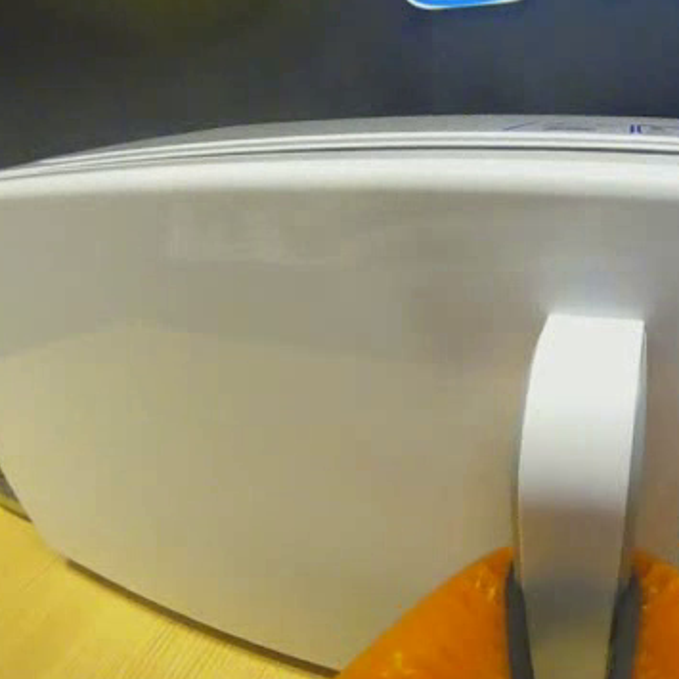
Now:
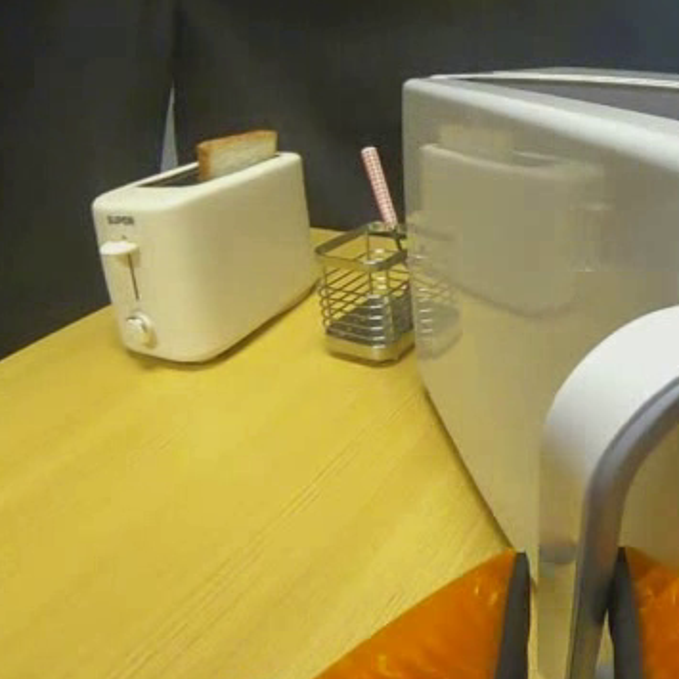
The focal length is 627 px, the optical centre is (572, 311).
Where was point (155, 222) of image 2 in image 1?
out of view
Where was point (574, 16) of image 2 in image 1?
[271, 50]
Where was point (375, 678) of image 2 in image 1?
on the gripper
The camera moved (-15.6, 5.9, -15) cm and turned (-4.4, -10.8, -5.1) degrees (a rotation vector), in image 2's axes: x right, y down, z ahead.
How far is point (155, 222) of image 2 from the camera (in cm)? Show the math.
Match in image 1: out of view, so can't triangulate
Estimated depth ≈ 39.8 cm
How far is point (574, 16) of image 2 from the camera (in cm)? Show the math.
Match in image 1: (271, 50)
Lens distortion: too large to triangulate
Estimated depth ≈ 63.9 cm
